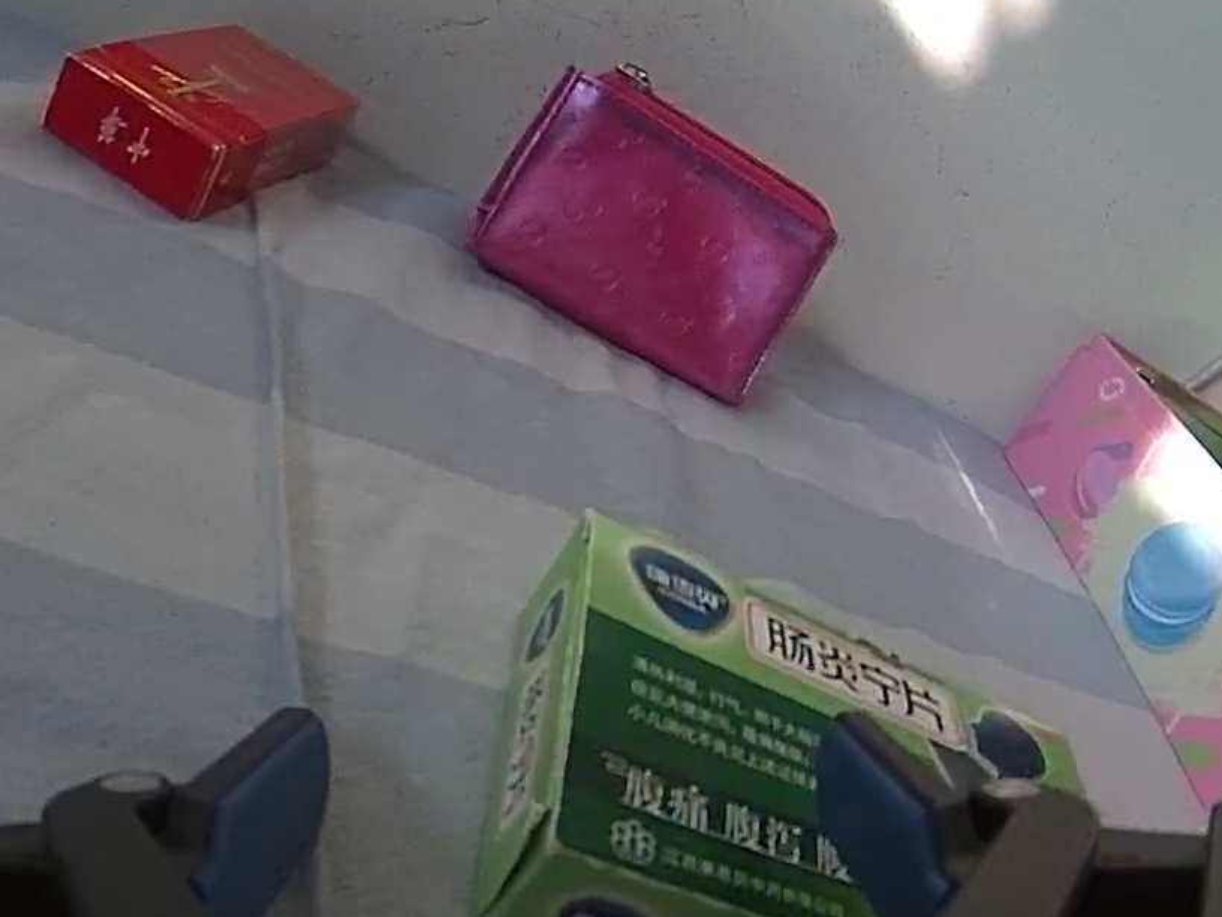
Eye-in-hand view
Q1. After a vertical flip (top swapped with bottom), which half of the image would the part of the red box at pixel column 202, row 120 be in, right or left?
A1. left

Q2. If the robot turns its camera a little to the left, does the red box at pixel column 202, row 120 move toward the middle of the view?
A2. yes

